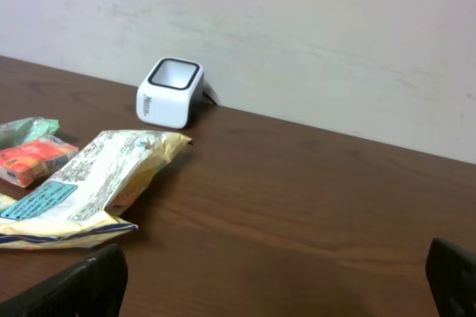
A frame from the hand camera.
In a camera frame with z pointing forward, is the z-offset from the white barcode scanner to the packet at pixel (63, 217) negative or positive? negative
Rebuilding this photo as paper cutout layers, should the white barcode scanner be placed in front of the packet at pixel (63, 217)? no
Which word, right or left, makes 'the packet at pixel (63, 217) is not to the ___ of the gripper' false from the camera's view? left
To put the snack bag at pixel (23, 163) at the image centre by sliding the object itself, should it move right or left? right
